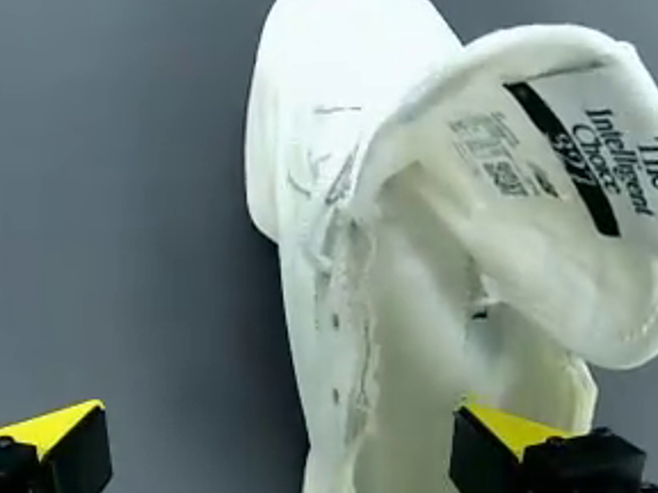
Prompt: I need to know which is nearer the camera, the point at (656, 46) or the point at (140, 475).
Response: point at (140, 475)

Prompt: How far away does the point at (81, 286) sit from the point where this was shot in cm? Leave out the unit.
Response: 20.1

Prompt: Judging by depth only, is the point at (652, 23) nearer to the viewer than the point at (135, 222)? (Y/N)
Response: N.

